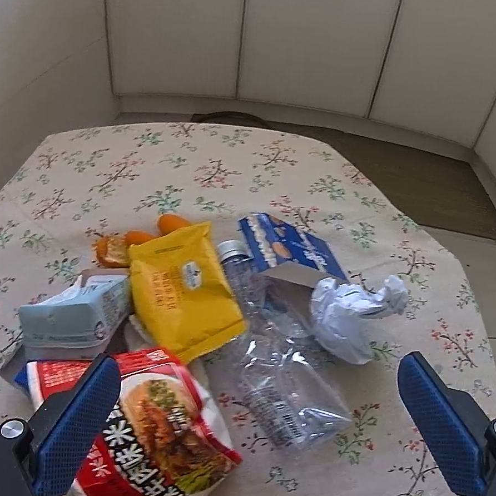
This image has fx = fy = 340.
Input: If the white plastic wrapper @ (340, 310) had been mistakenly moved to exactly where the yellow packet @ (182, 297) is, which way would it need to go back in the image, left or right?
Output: right
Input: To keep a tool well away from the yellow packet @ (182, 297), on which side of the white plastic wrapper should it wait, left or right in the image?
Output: right
